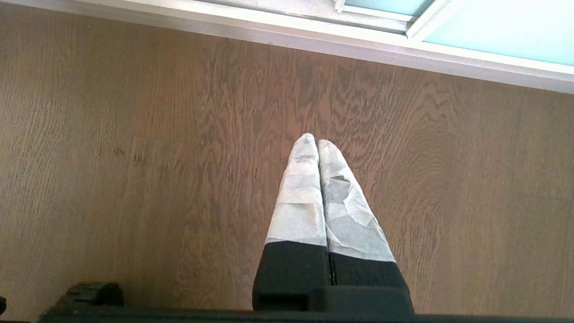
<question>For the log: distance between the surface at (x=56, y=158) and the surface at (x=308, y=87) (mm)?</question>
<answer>510 mm</answer>
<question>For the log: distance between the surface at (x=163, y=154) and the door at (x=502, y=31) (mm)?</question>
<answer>603 mm</answer>
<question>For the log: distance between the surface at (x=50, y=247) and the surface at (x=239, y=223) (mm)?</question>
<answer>371 mm</answer>
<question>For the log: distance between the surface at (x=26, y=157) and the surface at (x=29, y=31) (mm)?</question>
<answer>243 mm</answer>
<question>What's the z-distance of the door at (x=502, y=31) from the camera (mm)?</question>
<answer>422 mm</answer>
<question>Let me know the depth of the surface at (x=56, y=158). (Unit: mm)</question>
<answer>556 mm</answer>
